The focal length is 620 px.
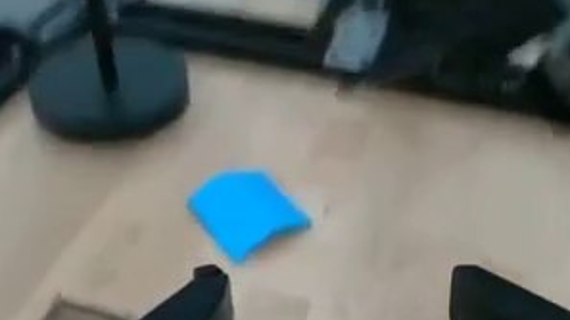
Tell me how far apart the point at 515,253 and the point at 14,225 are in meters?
0.391

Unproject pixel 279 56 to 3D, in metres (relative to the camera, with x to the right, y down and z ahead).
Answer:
(-0.006, -0.110, 0.670)

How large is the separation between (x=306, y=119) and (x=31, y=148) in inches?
9.99

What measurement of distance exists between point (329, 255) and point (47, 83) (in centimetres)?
32.2

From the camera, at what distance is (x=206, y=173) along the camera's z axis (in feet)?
1.767

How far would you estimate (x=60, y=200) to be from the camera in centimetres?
50.8

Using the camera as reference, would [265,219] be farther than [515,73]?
No

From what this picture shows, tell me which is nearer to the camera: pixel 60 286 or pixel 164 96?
pixel 60 286

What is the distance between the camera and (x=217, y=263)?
0.462 m

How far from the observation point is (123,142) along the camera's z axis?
1.864 ft

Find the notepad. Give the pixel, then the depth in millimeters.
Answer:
[248,211], 490 millimeters

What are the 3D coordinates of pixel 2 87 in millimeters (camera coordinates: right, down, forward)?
(-277, -71, 608)

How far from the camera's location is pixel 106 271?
45.2cm

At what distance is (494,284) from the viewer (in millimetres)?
94

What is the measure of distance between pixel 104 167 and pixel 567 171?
1.344ft

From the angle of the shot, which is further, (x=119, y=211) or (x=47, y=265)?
(x=119, y=211)

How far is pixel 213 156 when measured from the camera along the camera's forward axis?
557mm

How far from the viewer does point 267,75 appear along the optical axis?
0.662 metres
